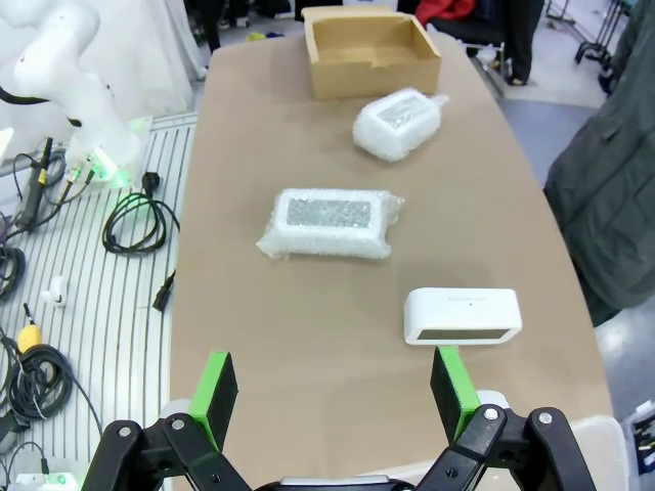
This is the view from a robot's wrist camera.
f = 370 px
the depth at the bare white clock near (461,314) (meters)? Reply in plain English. The bare white clock near (461,314) lies at roughly 0.392 m from the camera.
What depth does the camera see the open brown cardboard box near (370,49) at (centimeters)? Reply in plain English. Along the camera's viewing axis, the open brown cardboard box near (370,49) is 75.7 cm out.
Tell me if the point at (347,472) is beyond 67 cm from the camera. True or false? False
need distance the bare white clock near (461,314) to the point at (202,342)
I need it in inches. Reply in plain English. A string stretched from the bare white clock near (461,314) to the point at (202,342) would measure 12.6 in.
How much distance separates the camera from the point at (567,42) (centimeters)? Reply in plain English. The estimated depth of the point at (567,42) from the camera is 257.7 cm.
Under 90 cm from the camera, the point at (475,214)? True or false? True
